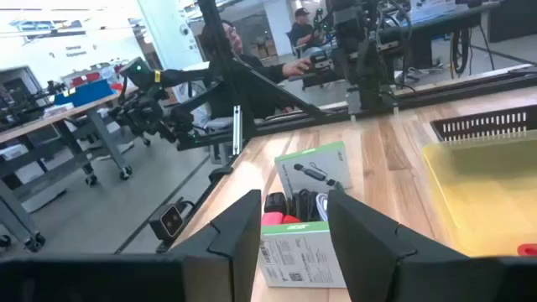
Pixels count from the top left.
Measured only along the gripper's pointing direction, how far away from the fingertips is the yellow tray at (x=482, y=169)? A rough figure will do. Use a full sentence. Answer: Along the tool axis, the yellow tray sits beyond the tool tip by 254 millimeters.
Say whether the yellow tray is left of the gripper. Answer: no
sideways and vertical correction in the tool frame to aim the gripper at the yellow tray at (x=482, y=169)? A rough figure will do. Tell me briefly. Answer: Move the gripper 291 millimeters right and 100 millimeters down.
